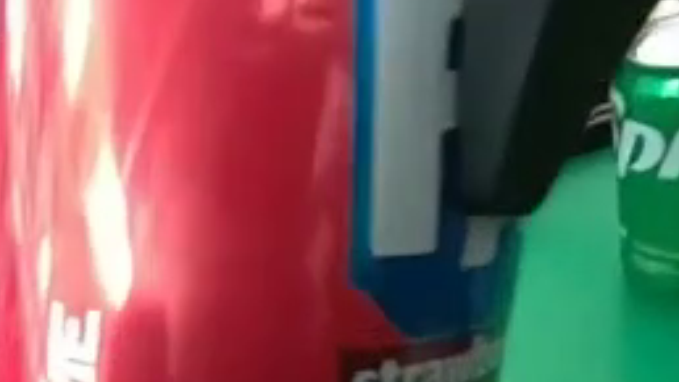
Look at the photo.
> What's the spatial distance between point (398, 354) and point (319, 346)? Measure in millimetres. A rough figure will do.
8 mm
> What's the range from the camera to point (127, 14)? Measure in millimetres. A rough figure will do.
79 mm
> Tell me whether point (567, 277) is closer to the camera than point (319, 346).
no
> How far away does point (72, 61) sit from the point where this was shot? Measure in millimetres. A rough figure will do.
81 mm
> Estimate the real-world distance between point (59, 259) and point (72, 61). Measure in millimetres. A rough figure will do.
19 mm
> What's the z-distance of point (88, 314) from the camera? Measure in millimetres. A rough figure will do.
78 mm
